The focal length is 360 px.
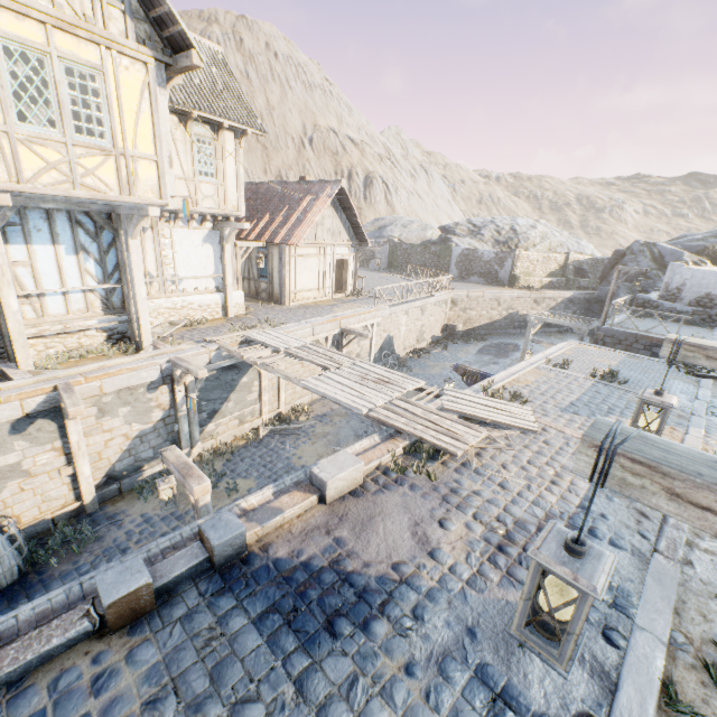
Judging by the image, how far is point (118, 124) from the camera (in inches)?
303

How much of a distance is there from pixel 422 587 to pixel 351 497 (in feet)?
5.31

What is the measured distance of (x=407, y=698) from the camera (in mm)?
3076

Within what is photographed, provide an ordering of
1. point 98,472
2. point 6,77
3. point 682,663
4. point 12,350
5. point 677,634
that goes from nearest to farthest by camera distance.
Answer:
point 682,663 < point 677,634 < point 6,77 < point 12,350 < point 98,472

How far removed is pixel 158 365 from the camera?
9.59 meters

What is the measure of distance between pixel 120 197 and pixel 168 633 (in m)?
8.46

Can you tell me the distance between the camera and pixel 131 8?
7.32 meters

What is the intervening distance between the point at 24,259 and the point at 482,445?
36.9 feet

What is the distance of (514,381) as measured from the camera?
33.7 ft

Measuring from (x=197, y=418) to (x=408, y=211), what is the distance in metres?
64.0

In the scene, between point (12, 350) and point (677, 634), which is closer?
point (677, 634)

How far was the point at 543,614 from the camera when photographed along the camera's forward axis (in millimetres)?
1661

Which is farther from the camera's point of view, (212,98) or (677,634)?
(212,98)

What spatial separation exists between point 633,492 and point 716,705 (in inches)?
147

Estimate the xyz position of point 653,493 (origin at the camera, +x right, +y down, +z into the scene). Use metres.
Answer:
(1.13, 0.52, 1.37)

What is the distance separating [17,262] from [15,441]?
4200 mm

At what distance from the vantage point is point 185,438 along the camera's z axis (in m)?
10.7

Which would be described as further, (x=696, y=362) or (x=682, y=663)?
(x=682, y=663)

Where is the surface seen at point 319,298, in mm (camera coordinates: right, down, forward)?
(-2131, -3305, 19766)

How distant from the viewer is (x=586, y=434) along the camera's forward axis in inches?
59.3

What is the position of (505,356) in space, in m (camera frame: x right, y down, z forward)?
(9.57, -0.11, 23.30)

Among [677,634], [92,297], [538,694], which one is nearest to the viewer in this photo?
[538,694]

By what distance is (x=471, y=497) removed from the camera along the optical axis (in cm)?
552
